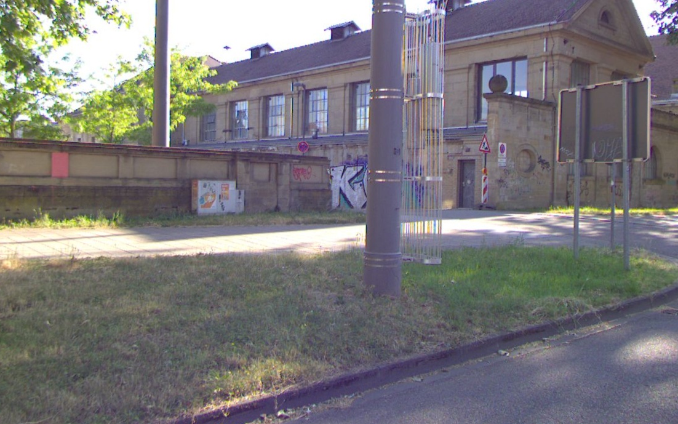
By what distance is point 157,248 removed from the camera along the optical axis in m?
9.60

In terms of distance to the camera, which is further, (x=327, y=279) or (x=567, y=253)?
(x=567, y=253)

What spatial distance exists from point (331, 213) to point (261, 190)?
6.91 ft

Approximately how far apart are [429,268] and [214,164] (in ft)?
28.8

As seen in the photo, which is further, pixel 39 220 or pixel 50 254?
pixel 39 220

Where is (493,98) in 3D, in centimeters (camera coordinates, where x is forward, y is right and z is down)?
(2464, 612, -437)

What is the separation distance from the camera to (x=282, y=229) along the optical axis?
12483 millimetres

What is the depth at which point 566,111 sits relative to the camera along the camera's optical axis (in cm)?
1059

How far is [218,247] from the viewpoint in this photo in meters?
9.84

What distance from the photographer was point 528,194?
2619 cm

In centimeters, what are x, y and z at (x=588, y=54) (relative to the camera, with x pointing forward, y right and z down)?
(2890, 1154, -706)

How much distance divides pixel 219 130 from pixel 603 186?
92.7ft

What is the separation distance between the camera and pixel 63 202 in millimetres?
12954

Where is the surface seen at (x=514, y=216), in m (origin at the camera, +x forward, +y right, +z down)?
(18.49, 5.15, 0.13)

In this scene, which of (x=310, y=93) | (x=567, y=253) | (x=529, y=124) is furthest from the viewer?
(x=310, y=93)

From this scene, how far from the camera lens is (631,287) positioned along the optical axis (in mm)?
8245

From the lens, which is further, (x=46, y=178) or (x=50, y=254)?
(x=46, y=178)

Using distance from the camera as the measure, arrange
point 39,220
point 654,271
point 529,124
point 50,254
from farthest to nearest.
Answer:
point 529,124 > point 39,220 > point 654,271 > point 50,254

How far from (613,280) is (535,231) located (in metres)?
6.74

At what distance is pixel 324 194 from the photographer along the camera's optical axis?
59.9 ft

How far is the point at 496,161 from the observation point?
24.7 metres

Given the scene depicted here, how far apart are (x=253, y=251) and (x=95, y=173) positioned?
605 centimetres

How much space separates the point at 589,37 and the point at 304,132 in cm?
1821
